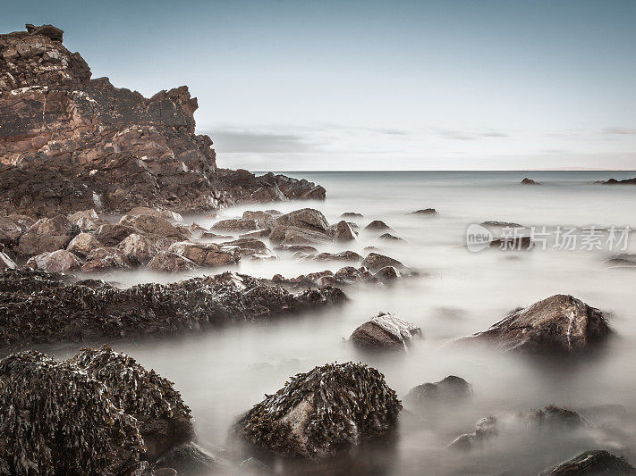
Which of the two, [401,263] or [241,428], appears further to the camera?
[401,263]

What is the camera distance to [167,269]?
9.02 meters

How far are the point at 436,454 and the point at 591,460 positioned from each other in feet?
3.71

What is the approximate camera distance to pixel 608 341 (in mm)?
6068

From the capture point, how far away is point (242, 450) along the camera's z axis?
145 inches

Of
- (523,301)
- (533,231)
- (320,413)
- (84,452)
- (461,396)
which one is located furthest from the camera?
(533,231)

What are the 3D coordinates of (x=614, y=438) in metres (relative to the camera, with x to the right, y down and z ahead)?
(2.59, 1.76, 4.00)

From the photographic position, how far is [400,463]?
367 centimetres

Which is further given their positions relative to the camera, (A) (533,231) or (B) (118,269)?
(A) (533,231)

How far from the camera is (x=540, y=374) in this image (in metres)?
5.17

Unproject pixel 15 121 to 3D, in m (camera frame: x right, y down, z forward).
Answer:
(-17.88, -6.87, 26.20)

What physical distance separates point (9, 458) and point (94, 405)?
0.54 metres

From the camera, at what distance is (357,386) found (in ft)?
12.6

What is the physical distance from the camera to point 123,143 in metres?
26.3

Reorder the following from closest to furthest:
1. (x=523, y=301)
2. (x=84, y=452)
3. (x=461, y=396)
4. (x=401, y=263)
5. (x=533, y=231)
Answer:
(x=84, y=452) → (x=461, y=396) → (x=523, y=301) → (x=401, y=263) → (x=533, y=231)

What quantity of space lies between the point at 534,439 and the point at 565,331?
203 centimetres

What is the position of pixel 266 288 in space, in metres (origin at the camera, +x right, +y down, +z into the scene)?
(-0.82, 0.79, 7.11)

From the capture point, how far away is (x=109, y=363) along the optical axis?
378 cm

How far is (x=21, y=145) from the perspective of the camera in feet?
84.5

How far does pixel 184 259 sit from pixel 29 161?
726 inches

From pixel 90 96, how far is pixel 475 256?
27.4 metres

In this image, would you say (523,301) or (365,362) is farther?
(523,301)

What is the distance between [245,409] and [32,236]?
28.0 ft
